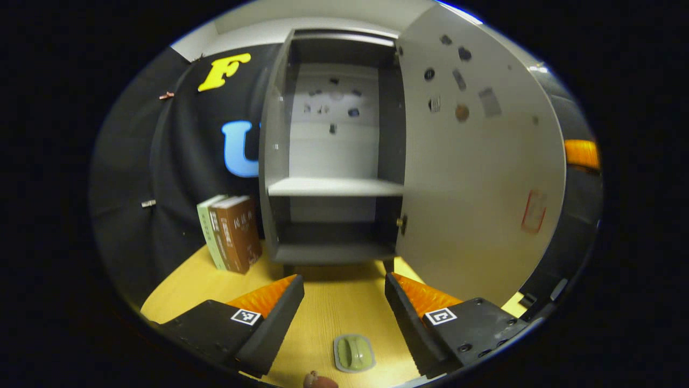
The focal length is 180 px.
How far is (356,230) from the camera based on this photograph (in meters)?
0.598

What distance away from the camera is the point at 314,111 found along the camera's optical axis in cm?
62.3

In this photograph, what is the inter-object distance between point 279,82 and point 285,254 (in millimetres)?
537

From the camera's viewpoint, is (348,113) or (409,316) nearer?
(409,316)

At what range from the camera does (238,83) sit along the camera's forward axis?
0.606m

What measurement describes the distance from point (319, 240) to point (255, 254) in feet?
0.865

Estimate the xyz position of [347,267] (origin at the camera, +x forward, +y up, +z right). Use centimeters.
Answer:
(54.5, -27.7, 1.6)

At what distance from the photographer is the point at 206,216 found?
0.397 meters

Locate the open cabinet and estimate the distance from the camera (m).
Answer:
(334, 162), 0.678 m

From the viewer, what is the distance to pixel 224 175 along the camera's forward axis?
0.709 metres

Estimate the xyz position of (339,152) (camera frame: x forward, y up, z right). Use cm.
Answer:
(67.3, 20.0, -1.4)

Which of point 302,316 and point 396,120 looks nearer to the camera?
point 302,316

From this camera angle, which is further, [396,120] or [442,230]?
[396,120]

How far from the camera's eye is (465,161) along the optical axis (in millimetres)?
215

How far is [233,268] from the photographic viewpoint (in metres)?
0.436

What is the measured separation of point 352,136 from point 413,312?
690mm

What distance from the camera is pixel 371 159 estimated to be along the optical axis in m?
0.694
